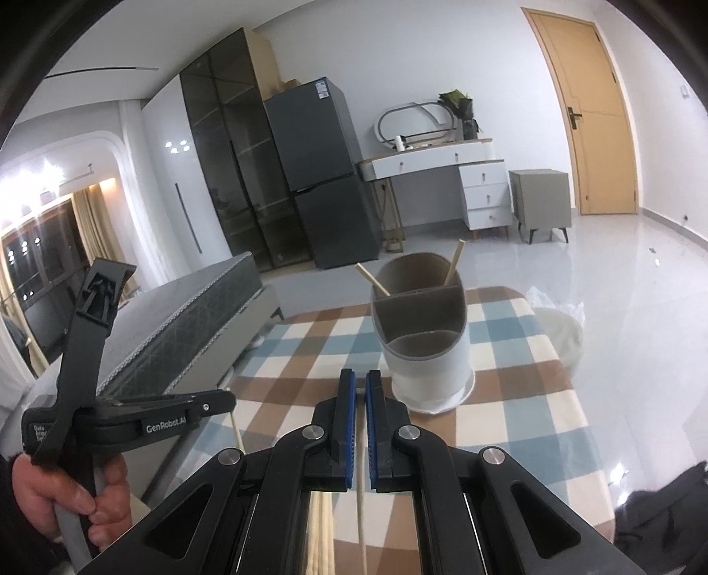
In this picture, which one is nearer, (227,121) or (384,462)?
(384,462)

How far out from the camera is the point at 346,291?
1620 millimetres

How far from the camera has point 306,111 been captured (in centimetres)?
146.4

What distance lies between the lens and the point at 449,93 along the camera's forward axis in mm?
1480

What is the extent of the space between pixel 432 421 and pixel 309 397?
0.655ft

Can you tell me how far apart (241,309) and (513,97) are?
2502 millimetres

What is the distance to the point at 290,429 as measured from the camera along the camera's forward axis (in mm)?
363

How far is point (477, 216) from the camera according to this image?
1705 mm

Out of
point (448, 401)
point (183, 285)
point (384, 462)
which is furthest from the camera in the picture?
point (183, 285)

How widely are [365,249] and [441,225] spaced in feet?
2.560

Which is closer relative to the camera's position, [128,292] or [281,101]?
[281,101]

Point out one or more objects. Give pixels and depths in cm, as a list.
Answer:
- checked tabletop (521, 389): 30.9 cm
- holder (427, 349): 29.2 cm

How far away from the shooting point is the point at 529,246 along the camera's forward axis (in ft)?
4.990

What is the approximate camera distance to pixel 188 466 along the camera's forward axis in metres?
0.318

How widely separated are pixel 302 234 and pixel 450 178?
4.317 feet

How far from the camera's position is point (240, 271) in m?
1.148

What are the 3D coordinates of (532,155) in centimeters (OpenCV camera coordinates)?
(143.7, -127.0, 168.6)

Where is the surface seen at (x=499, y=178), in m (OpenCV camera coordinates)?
(0.945, -0.881, 1.536)
